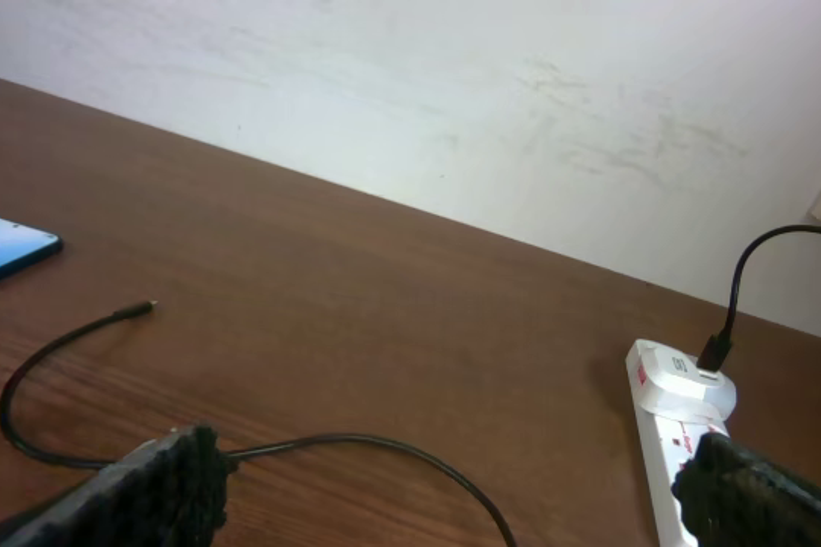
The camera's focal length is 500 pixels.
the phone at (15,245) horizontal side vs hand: left
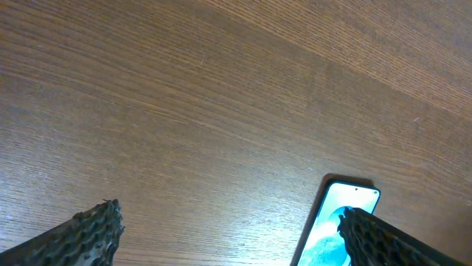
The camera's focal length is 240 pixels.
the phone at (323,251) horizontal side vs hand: right
